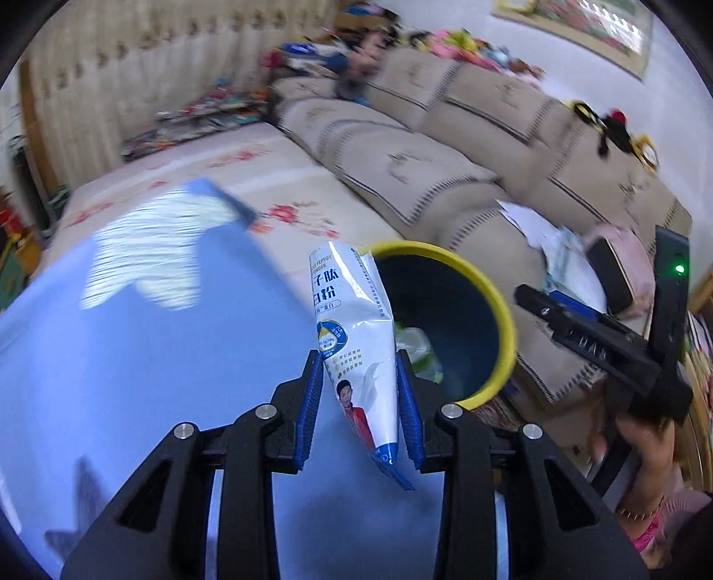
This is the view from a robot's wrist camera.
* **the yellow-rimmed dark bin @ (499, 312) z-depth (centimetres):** 32.6
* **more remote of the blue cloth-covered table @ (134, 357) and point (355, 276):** blue cloth-covered table @ (134, 357)
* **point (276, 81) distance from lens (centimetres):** 153.3
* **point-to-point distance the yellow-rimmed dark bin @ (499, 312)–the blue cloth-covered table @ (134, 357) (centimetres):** 40.8
